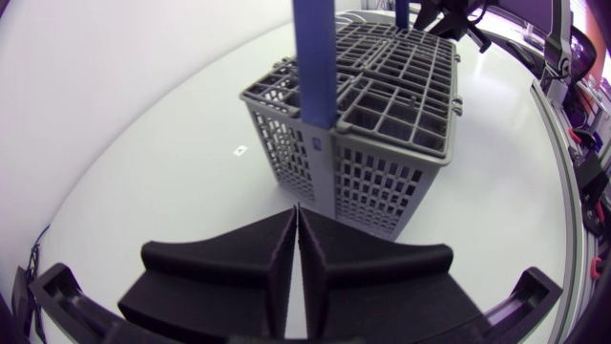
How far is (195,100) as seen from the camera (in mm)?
426

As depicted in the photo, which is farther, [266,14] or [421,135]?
[266,14]

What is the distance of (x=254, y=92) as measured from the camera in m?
0.16

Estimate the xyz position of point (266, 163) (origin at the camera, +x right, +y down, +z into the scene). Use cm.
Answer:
(-3.7, 1.0, 26.8)

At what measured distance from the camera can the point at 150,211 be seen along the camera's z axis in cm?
24.4

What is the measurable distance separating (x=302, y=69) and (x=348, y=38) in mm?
141

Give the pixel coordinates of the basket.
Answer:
(382, 106)

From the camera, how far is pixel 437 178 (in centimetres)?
21.0

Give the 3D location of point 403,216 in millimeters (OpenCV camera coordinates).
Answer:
(77, 44, 139)

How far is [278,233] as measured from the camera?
0.07 meters

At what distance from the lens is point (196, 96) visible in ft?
1.45

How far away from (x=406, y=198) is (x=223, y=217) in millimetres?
186

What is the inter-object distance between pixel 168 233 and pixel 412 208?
0.844 ft

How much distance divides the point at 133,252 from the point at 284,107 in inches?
10.51

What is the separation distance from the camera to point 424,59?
158mm

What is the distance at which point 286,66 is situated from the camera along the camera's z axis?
0.18 meters

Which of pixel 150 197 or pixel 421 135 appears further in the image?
pixel 150 197

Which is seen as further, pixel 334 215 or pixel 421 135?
pixel 334 215
